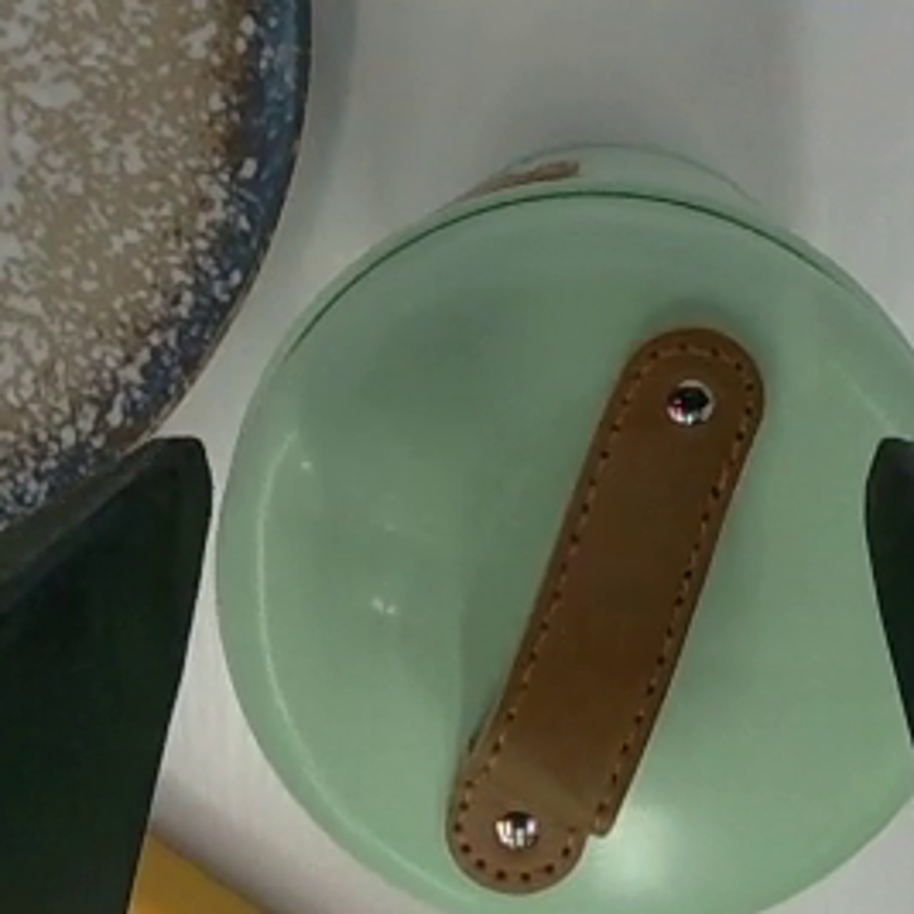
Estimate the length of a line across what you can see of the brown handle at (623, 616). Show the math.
Real size ≈ 1.9 cm
Opposite edges: (541, 583), (683, 641)
Size in pixels = sqrt((683 - 541)^2 + (641 - 583)^2) = 153 px
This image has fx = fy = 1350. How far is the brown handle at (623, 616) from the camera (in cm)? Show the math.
Distance from the camera = focal length * real size / size in pixels = 1350 * 1.9 / 153 = 16.8 cm
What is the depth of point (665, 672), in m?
0.163
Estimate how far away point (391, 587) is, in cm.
17.8
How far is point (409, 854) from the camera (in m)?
0.184
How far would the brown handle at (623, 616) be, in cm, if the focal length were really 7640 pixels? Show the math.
Distance from the camera = focal length * real size / size in pixels = 7640 * 1.9 / 153 = 94.9 cm
